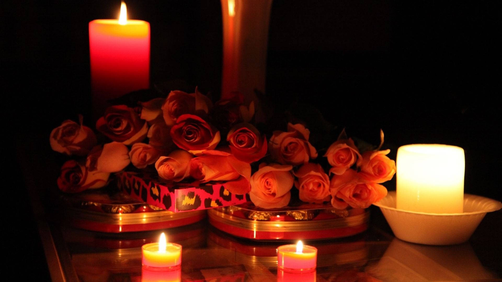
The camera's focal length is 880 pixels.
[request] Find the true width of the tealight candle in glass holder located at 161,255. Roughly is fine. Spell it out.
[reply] Thirty-eight millimetres.
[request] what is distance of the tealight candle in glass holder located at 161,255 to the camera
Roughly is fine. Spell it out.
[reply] Eight hundred sixty-six millimetres.
